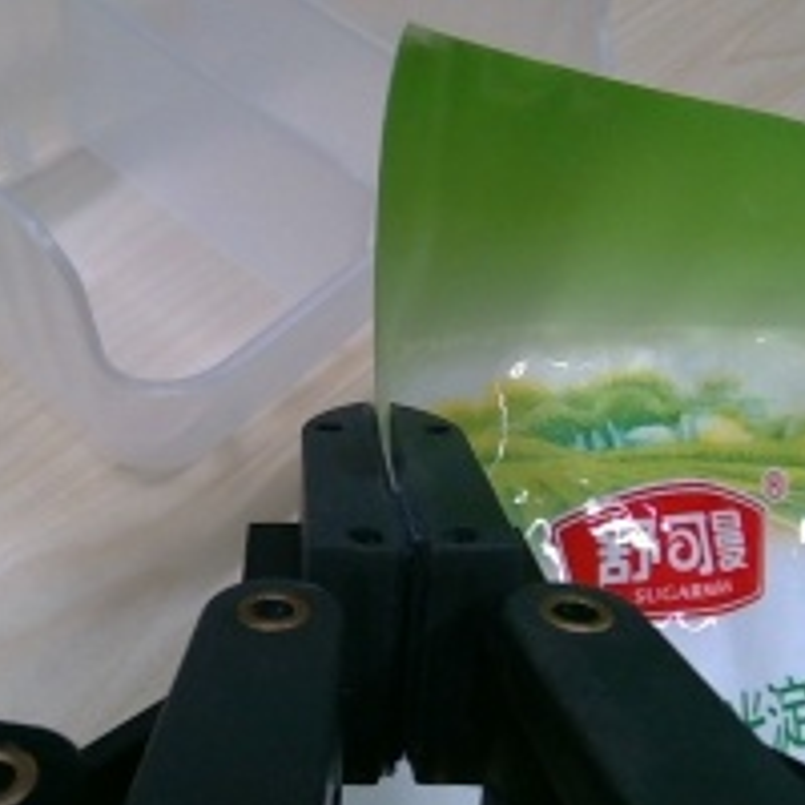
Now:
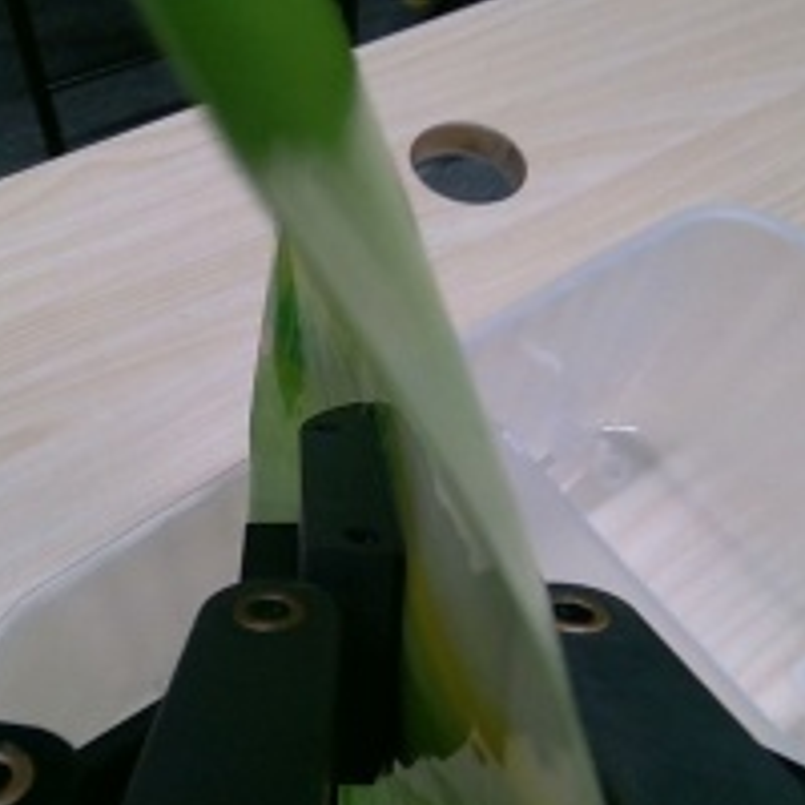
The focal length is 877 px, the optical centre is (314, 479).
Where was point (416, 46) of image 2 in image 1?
out of view
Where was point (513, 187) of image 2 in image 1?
out of view
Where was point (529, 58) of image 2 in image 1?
out of view
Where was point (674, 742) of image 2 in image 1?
on the gripper
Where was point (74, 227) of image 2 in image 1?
out of view
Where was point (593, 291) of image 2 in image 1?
out of view
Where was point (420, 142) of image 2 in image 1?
out of view
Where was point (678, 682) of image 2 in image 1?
on the gripper
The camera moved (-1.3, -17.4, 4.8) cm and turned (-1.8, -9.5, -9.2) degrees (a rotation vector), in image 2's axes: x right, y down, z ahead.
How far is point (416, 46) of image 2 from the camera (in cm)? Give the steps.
Same point in image 1: out of view, so can't triangulate
Depth ≈ 39.9 cm
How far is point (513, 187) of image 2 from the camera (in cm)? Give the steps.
Same point in image 1: out of view, so can't triangulate
Depth ≈ 36.0 cm
